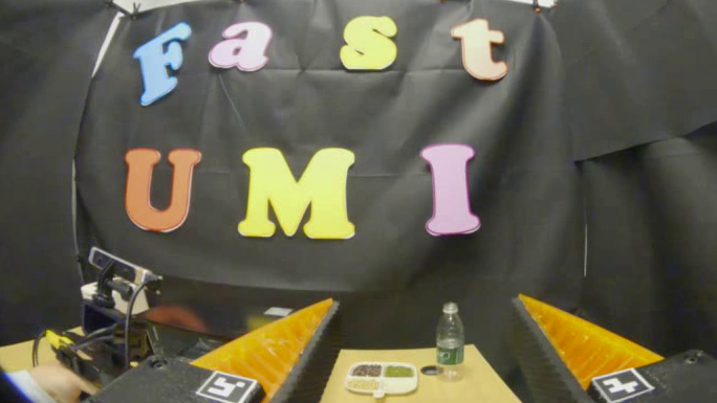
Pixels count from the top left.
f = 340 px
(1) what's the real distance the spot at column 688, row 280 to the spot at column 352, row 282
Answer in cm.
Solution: 89.7 cm
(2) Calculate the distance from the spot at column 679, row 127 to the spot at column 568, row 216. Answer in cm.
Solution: 49.5 cm
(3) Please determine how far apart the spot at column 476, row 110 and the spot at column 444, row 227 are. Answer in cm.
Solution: 43.9 cm
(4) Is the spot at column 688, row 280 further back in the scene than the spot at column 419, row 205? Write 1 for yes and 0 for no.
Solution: 0
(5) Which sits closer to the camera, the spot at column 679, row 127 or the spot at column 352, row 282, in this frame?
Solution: the spot at column 679, row 127
